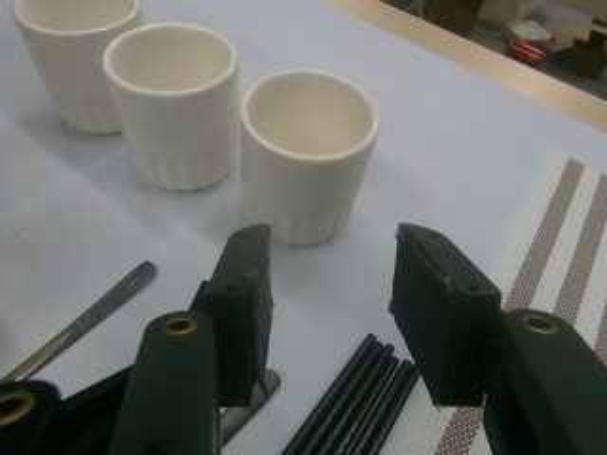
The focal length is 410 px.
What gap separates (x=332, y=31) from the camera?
357mm

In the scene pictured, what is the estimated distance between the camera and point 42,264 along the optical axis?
19.7 cm

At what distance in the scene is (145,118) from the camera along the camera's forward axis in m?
0.189

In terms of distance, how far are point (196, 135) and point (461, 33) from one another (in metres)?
1.896

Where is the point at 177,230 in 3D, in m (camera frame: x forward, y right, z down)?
(0.218, -0.067, 0.002)

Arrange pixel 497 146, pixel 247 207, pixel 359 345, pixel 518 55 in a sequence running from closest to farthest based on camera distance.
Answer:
pixel 359 345 < pixel 247 207 < pixel 497 146 < pixel 518 55

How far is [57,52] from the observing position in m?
0.204

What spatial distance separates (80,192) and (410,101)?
0.764 feet

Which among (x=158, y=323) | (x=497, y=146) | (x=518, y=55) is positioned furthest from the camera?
(x=518, y=55)

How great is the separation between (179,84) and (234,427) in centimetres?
17.8

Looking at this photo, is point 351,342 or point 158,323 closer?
point 158,323

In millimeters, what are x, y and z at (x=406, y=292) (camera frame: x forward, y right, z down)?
(93, 23, 15)

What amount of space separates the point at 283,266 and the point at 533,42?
6.572 feet

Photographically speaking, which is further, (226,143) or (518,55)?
(518,55)

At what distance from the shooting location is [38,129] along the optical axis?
9.88 inches

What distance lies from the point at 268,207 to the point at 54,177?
0.428 feet

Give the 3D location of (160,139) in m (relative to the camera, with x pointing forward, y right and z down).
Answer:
(0.199, -0.070, -0.043)

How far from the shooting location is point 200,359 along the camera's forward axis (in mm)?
60

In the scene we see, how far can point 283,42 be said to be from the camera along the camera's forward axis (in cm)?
33.9

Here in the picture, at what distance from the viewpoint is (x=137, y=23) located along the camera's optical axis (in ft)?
0.711

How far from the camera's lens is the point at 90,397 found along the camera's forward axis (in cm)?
6.2

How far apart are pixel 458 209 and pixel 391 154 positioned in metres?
0.056

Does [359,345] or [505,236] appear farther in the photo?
[505,236]
